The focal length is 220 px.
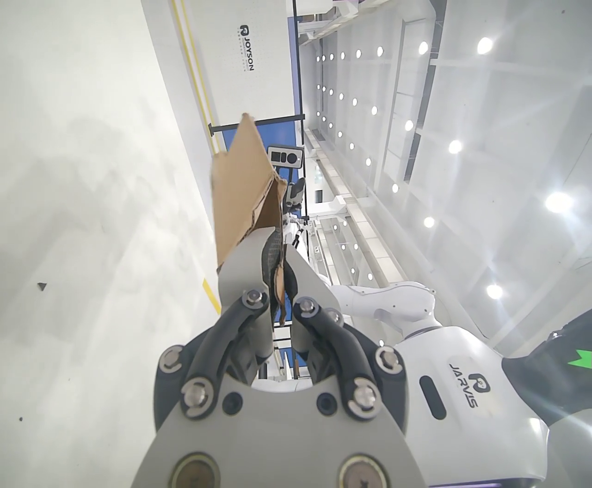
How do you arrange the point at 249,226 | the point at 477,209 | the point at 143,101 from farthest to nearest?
the point at 477,209 > the point at 143,101 > the point at 249,226

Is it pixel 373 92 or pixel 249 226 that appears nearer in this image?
pixel 249 226

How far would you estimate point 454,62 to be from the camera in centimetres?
346.1

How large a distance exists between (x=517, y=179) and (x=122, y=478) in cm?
479.2

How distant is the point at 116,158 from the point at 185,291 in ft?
0.882

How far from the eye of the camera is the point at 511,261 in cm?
329.8

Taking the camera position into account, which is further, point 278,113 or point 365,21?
point 365,21

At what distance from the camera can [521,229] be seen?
3.091 meters

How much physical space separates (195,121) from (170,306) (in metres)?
2.547

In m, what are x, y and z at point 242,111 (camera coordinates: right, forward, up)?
(-0.492, 2.630, 1.656)

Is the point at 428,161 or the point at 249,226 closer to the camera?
the point at 249,226

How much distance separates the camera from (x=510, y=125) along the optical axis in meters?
2.958

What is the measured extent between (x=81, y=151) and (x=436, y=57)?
5.761 m

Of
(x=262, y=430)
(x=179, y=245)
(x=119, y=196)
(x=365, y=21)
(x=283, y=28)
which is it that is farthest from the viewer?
(x=365, y=21)

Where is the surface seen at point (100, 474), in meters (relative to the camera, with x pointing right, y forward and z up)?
(-0.185, 0.194, -0.229)

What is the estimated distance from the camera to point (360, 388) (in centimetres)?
5.9

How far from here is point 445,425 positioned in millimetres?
326

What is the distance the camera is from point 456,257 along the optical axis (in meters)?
4.225

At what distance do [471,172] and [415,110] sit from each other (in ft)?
5.902

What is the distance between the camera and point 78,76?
227 millimetres

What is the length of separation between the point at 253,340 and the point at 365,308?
57.8 cm

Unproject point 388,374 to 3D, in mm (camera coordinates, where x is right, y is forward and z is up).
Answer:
(32, 66, -38)

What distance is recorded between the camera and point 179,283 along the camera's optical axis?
0.434m
